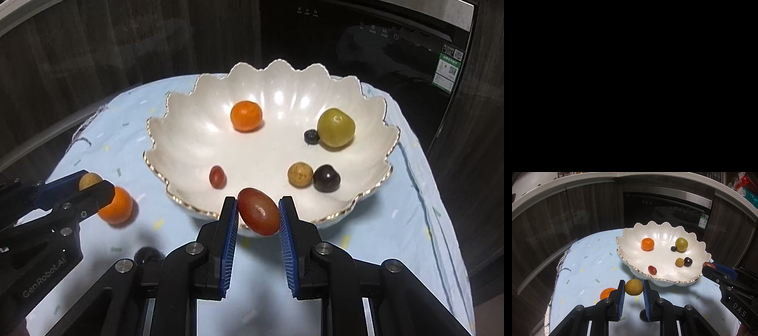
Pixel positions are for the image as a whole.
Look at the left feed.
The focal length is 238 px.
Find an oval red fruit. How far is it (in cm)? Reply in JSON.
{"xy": [258, 211], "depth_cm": 10.7}
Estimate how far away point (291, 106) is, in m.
0.353
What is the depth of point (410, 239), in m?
0.187
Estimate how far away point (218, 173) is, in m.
0.256
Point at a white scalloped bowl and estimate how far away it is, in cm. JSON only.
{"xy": [177, 113], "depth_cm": 30.6}
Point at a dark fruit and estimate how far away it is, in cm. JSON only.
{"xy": [147, 254], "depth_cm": 18.3}
